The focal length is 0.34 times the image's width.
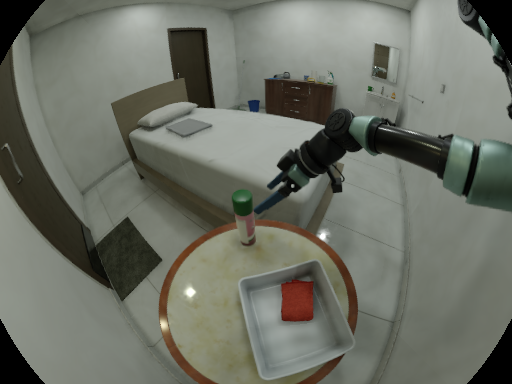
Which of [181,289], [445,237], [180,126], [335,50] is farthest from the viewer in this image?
[335,50]

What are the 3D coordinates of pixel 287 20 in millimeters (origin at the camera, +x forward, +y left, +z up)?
(2157, -626, 3407)

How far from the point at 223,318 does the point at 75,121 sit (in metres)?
2.93

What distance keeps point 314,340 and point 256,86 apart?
4.37 m

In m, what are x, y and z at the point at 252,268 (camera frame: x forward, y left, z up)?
(0.509, 0.011, -0.243)

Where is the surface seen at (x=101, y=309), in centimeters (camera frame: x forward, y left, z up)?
(50.0, 84.0, -63.9)

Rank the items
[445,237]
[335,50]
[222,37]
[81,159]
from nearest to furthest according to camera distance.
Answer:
1. [445,237]
2. [81,159]
3. [335,50]
4. [222,37]

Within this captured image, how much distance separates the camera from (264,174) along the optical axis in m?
0.74

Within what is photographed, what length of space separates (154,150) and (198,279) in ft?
3.79

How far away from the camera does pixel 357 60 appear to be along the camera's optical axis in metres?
2.05

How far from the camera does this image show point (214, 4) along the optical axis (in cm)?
193.0

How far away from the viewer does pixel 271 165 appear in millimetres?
785

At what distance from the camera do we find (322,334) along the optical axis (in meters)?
0.33

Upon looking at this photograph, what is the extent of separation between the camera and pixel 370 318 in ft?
2.25

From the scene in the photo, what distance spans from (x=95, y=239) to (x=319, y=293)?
1.99 meters

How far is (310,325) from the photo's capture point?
35.5 cm

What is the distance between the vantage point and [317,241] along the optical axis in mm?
569

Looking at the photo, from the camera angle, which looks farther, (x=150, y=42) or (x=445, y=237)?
(x=150, y=42)

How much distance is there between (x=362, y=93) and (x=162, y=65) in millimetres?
3618

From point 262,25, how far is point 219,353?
14.914ft

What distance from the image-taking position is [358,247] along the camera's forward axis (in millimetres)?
1089

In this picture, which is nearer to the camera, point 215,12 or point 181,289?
point 181,289

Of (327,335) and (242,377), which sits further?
(327,335)
